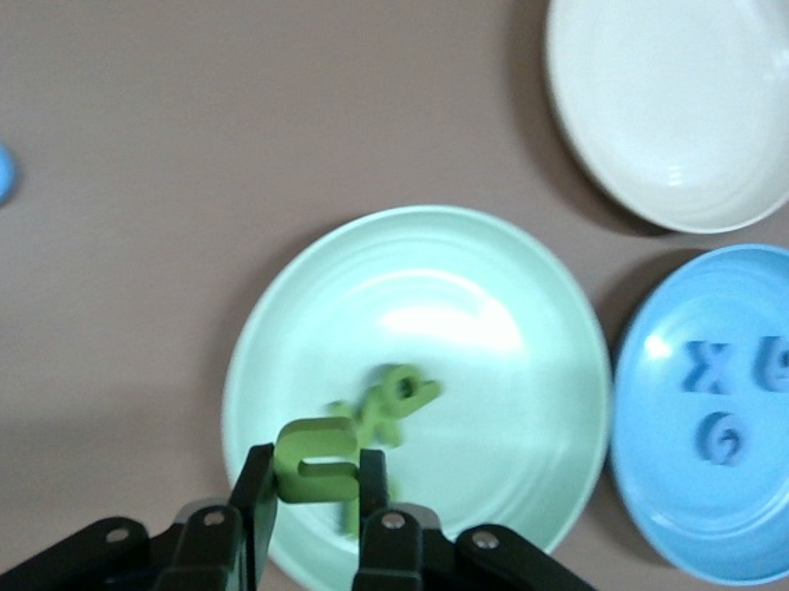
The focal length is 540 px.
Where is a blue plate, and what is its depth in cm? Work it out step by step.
Location: (701, 386)
Edges: (700, 256), (700, 576)
Apparent size = 576 - 256 = 320 px
Real size ≈ 18.2 cm
Depth = focal length × real size / apparent size = 540 × 18.2 / 320 = 30.7 cm
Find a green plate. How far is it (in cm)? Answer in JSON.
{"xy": [446, 289], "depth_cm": 28.4}
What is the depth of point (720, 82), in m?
0.33
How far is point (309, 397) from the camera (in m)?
0.27
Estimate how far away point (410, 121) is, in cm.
28.6
